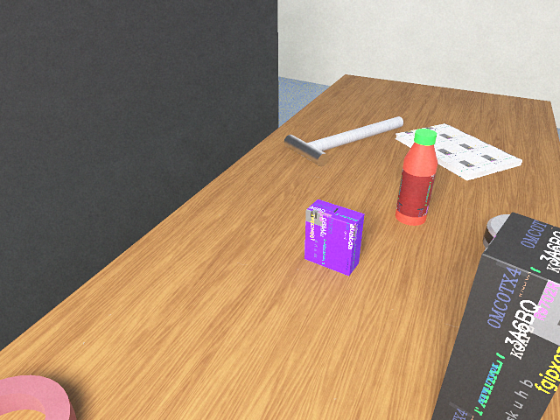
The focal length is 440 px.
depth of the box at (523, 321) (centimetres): 28
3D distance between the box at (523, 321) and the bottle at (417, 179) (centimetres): 36
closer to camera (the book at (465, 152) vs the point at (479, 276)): point at (479, 276)
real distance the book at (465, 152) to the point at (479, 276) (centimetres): 63
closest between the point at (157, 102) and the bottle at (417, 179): bottle at (417, 179)
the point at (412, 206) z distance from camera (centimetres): 64
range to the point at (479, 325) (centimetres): 30
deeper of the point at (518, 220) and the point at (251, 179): point at (251, 179)
